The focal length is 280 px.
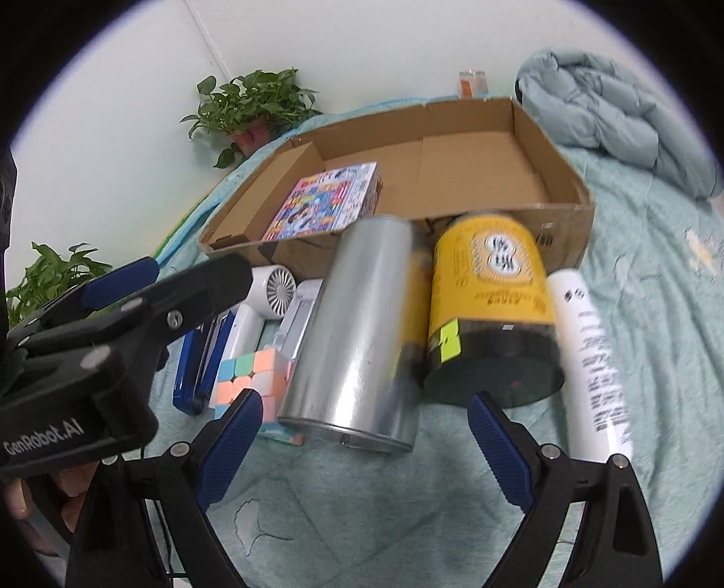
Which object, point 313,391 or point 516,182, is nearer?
point 313,391

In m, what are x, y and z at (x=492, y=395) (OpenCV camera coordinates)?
(0.079, 0.050, 0.151)

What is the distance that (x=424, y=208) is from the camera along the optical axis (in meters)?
0.314

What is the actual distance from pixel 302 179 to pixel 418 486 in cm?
42.7

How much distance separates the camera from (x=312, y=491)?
0.568 feet

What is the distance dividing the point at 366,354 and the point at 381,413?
0.033m

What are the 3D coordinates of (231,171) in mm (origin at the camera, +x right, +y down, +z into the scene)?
(-522, -560, 911)

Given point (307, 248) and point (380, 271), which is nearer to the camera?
point (380, 271)

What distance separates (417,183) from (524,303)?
0.286m

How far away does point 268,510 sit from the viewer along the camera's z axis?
0.557 ft

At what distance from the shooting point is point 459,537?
0.125 meters

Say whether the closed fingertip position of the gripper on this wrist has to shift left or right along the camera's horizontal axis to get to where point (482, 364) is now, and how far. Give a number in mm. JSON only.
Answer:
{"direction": "right", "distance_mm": 55}

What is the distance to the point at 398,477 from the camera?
164 millimetres

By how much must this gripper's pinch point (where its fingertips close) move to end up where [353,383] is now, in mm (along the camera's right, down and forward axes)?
(-6, 0, 9)

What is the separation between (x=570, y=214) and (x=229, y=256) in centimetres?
22.0

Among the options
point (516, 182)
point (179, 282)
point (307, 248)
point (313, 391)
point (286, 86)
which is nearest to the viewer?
point (179, 282)

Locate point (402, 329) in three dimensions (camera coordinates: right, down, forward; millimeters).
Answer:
(23, 10, 161)

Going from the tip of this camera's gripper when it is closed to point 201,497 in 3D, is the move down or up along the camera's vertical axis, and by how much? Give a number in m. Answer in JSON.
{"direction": "down", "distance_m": 0.018}

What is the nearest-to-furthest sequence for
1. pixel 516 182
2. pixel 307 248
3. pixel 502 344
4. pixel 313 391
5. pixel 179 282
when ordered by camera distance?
pixel 179 282
pixel 502 344
pixel 313 391
pixel 307 248
pixel 516 182

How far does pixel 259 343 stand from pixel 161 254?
1.325 ft

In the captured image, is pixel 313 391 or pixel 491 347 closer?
pixel 491 347

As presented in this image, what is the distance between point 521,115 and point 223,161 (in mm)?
1011

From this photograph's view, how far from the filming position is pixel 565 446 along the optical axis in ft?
0.438

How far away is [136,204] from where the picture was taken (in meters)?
0.582

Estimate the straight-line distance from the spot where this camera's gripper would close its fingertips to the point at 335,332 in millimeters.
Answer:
42

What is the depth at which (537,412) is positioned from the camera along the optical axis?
15.7cm

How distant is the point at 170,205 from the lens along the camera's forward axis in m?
0.702
